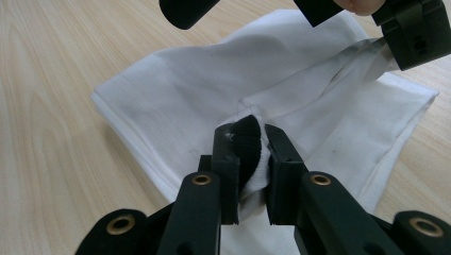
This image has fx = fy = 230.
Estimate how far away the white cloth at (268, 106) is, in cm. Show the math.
Real span ≈ 24.3 cm
Edges: (91, 96), (421, 115)
Span in pixels = √((421 − 91)² + (115 − 96)²) = 331 px
Distance = focal length × real span / span in pixels = 230 × 24.3 / 331 = 16.9 cm
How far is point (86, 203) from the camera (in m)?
0.143
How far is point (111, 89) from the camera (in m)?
0.187
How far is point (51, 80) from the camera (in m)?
0.213
